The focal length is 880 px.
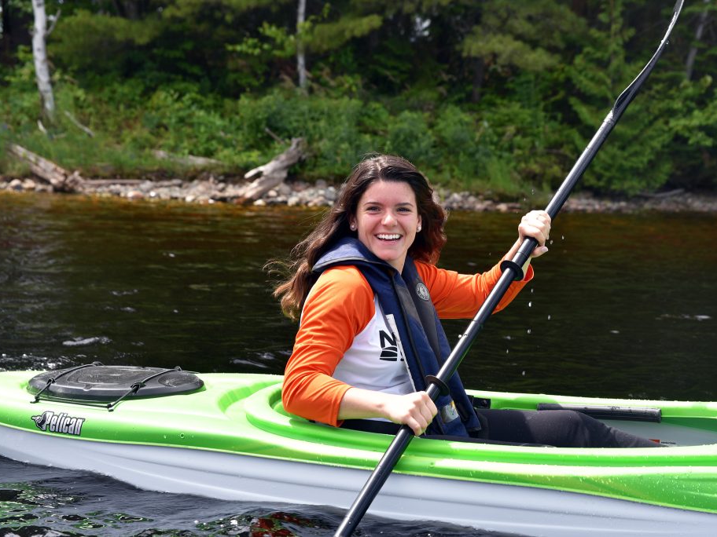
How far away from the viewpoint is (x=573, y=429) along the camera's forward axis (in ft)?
9.18

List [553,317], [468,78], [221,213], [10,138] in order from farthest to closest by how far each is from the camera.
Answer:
[468,78]
[10,138]
[221,213]
[553,317]

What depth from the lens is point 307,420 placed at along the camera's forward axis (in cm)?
286

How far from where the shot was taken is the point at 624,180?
16908mm

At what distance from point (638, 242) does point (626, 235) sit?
689 mm

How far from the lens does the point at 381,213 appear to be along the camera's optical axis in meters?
2.73

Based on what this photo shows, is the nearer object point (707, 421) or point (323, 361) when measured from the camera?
point (323, 361)

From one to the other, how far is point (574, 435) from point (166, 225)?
8.46 metres

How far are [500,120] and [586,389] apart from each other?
13485mm

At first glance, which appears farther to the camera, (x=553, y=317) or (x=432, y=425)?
(x=553, y=317)

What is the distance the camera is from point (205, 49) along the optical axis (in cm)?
1885

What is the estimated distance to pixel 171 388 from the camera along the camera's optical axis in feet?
10.9

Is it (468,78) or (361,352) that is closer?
(361,352)

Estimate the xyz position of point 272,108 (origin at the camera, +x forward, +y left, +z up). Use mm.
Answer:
(15940, 1561, 2903)

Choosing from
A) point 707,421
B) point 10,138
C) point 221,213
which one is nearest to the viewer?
point 707,421

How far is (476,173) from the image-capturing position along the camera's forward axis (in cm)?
1606

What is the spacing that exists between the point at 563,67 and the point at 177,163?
8.46 meters

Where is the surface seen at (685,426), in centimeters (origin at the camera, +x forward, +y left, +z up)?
(326, -122, -59)

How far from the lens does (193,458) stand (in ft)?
9.75

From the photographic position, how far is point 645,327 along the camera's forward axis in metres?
6.31

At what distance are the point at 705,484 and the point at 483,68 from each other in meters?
17.7

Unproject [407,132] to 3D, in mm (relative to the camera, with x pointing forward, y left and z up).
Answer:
(15910, -893, 2476)

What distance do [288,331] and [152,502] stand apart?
2.95 meters
